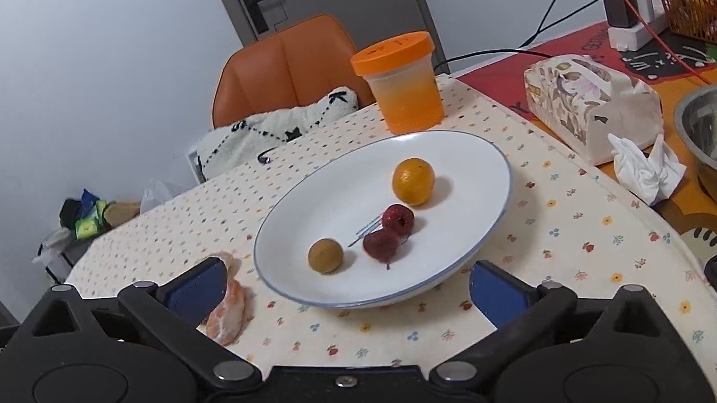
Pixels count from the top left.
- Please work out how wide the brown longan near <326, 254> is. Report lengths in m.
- About 0.029 metres, judging by the image.
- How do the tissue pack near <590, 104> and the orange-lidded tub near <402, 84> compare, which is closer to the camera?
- The tissue pack.
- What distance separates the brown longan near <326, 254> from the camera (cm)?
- 28.2 centimetres, roughly.
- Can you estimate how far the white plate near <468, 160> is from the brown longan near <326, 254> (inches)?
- About 5.6 inches.
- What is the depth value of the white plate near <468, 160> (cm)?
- Maybe 31.1 centimetres.
